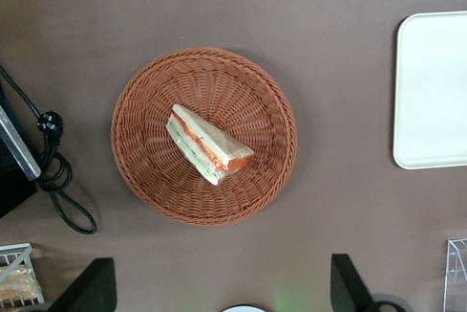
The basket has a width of 293 mm.
